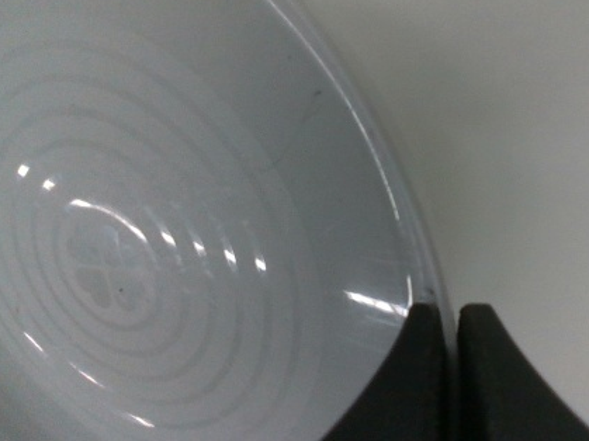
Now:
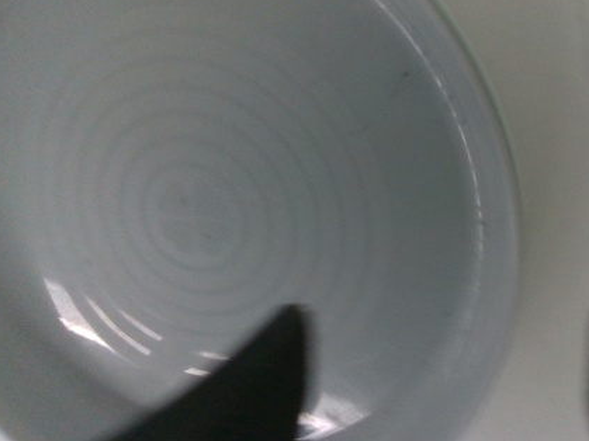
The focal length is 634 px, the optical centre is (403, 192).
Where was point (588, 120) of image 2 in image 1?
[454, 181]
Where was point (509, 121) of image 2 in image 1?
[408, 184]
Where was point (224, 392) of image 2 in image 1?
on the gripper
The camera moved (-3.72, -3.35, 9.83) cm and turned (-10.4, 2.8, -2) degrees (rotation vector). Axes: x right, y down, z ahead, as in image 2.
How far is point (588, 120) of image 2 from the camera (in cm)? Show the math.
Same point in image 1: (454, 181)
Lens distortion: small
Corrected for the turn = (454, 181) rotated by (10.4, -2.8, 2) degrees = (426, 66)
Parallax in x = 426 - 588 = -162 px
Pixels from centre = 426 - 403 = 23 px
Depth = (focal length * move right - pixels from centre * move ahead) / parallax = (634 * (-3.72) - 23 * 9.83) / (-162) = (-2358.48 - 226.09) / (-162) = -2584.57 / (-162) = 16.0 cm
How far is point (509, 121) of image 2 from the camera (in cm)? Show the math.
Same point in image 1: (408, 184)
Lens distortion: small
Corrected for the turn = (408, 184) rotated by (10.4, -2.8, 2) degrees = (379, 67)
Parallax in x = 379 - 509 = -130 px
Pixels from centre = 379 - 403 = -24 px
Depth = (focal length * move right - pixels from centre * move ahead) / parallax = (634 * (-3.72) - (-24) * 9.83) / (-130) = (-2358.48 - (-235.92)) / (-130) = -2122.56 / (-130) = 16.3 cm
